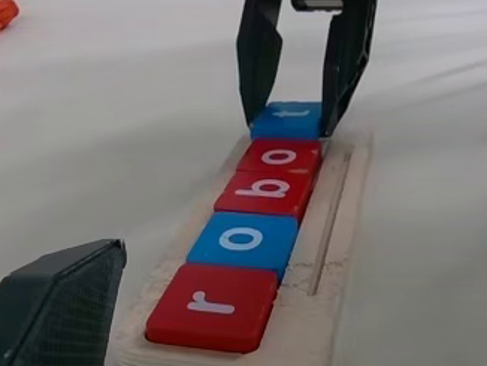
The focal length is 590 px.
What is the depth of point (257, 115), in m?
0.258
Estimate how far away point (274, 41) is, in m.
0.258
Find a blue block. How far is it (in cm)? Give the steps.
Location: (233, 239)
Opposite edges: (202, 233), (292, 248)
Size in pixels = √((292 − 202)² + (248 − 233)²) = 91 px
Physical size ≈ 2.9 cm
Depth = focal length × physical size / size in pixels = 590 × 2.9 / 91 = 18.8 cm
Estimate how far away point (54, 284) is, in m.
0.072
